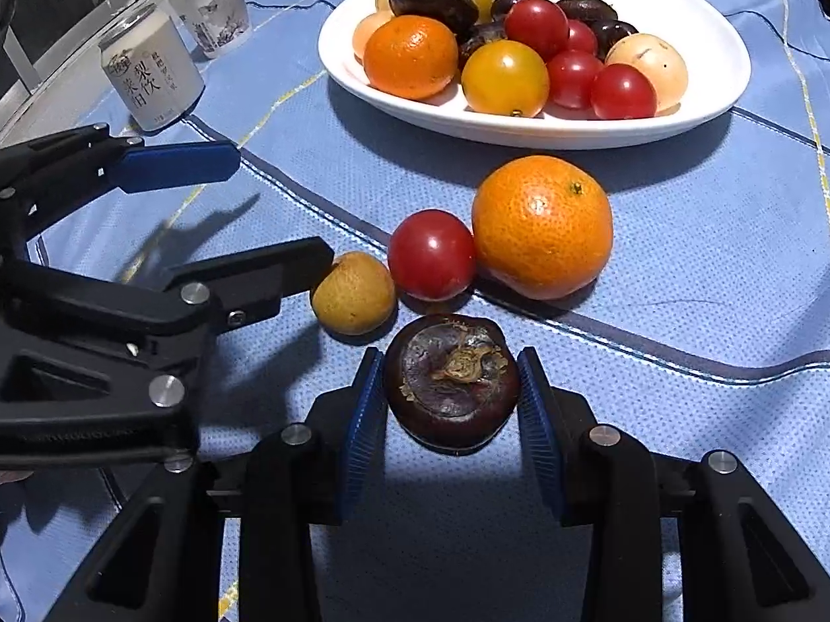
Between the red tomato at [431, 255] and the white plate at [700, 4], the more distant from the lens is the white plate.
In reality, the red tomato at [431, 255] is 0.03 m wide.
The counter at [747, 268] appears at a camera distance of 0.14 m.
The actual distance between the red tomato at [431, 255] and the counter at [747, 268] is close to 0.13 m.
